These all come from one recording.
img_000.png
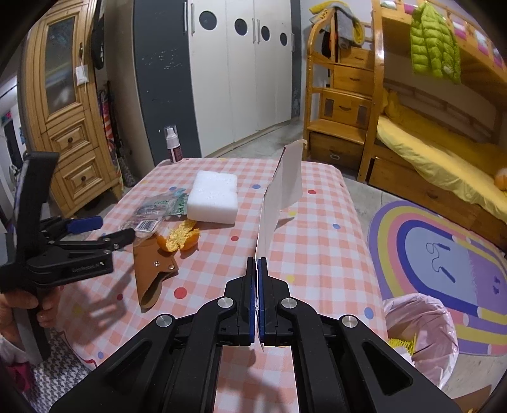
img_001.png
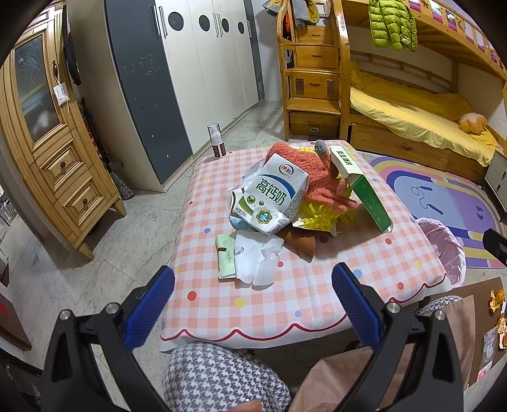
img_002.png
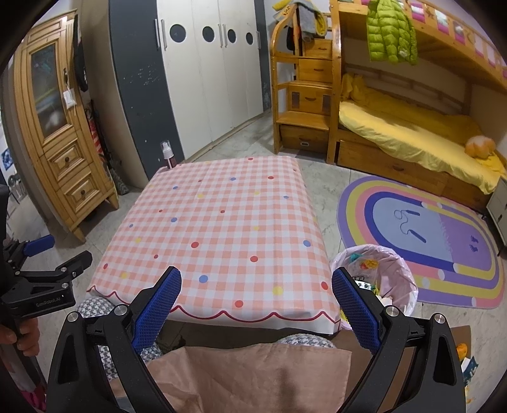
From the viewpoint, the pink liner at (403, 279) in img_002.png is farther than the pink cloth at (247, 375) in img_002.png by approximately 23.0 cm.
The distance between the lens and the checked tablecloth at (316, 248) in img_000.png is 23.6 cm.
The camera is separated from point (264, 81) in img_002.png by 220.1 cm.
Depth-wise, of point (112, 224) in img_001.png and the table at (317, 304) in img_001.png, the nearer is the table at (317, 304) in img_001.png.
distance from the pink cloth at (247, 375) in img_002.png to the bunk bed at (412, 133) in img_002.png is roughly 164.2 cm
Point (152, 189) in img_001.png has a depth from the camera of 121.8 cm.
